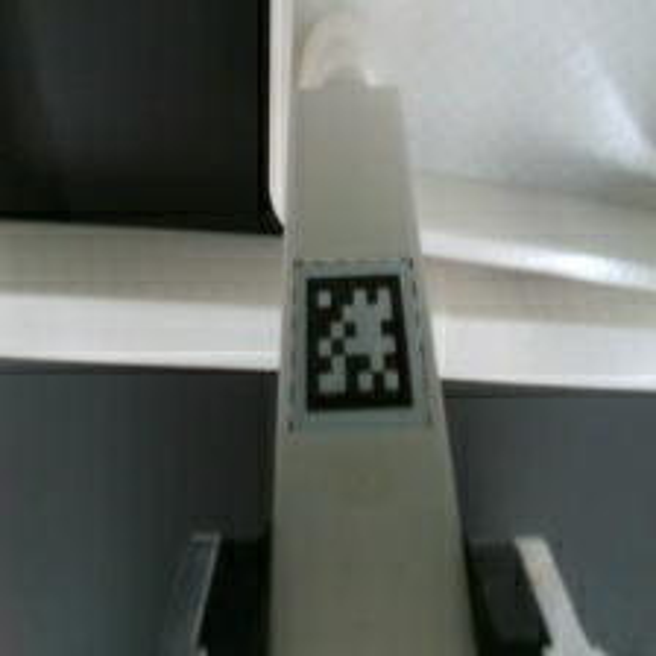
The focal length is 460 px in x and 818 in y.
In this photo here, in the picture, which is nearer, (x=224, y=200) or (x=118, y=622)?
(x=224, y=200)

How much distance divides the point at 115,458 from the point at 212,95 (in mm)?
149

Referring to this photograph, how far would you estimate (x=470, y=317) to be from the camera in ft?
0.644

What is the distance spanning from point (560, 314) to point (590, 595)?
0.606 feet

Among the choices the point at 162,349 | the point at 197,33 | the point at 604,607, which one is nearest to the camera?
the point at 197,33

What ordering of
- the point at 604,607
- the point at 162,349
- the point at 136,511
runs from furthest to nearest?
the point at 604,607, the point at 136,511, the point at 162,349

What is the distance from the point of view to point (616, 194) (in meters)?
0.203

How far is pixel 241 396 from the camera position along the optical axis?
0.828 feet

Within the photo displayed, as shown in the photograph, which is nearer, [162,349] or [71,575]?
[162,349]

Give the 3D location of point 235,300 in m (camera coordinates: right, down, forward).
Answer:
(-0.041, -0.005, 0.195)

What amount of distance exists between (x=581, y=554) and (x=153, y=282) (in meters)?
0.280

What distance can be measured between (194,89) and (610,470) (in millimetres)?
258

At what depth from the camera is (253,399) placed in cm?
25.3

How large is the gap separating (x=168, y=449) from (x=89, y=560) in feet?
0.300

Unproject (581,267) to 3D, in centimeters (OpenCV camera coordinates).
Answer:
(10.1, -1.3, 18.9)

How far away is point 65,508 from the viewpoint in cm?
28.8

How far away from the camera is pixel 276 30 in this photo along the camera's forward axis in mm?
156

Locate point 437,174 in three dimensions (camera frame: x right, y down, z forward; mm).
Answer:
(46, -36, 200)

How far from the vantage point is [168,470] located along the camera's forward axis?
274 mm

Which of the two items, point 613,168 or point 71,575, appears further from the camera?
point 71,575

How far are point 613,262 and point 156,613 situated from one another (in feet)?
1.013

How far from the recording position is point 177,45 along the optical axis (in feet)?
0.595

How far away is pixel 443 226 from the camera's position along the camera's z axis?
189 millimetres
